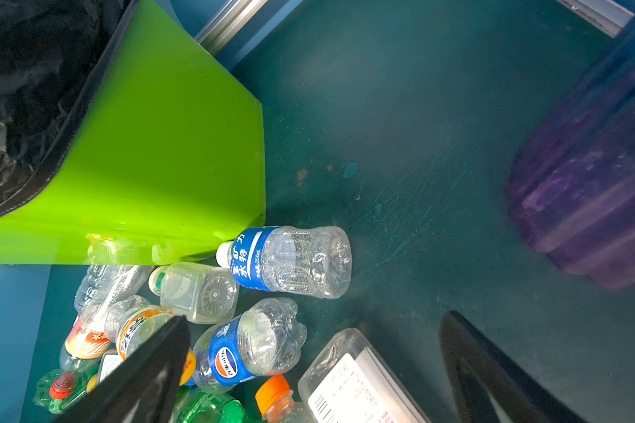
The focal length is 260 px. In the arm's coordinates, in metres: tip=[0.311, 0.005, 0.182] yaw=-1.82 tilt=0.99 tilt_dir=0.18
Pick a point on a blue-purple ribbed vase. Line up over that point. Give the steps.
Blue-purple ribbed vase: pixel (592, 192)
Where the gripper would land: (408, 309)
Offset right in the picture: about 0.104 m
Offset up in the picture: about 0.045 m
Picture right, in the arm's axes = (cos(yaw), sin(yaw)) = (cos(-1.82), sin(-1.82)) = (-0.247, -0.969)
Picture up, in the arm's axes = (-sin(yaw), cos(yaw)) = (0.969, -0.247)
Move = offset right * picture right + offset up * picture up = 0.104 * (-0.247, -0.969) + 0.045 * (0.969, -0.247) = (0.018, -0.112) m
Goal = tip + move = (0.311, 0.005) + (0.018, -0.112) = (0.329, -0.107) m
Length of the move = sqrt(0.018^2 + (-0.112)^2) = 0.113 m
Lined up before the move (within 0.02 m)? 0.113 >= 0.02, so no
